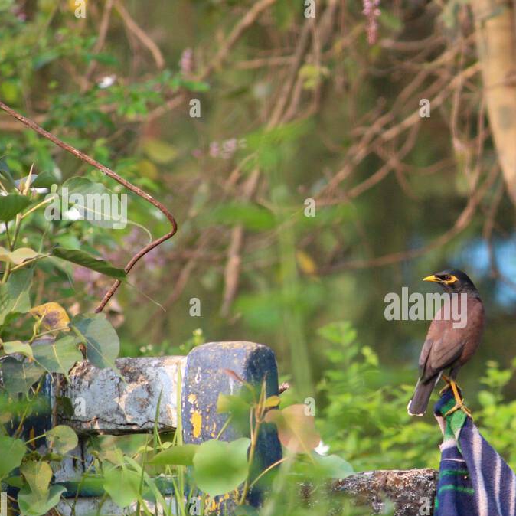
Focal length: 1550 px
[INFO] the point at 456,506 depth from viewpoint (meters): 2.22
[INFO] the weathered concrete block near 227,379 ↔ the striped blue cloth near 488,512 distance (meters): 0.42
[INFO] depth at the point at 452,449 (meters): 2.27
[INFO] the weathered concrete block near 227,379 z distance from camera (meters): 2.26
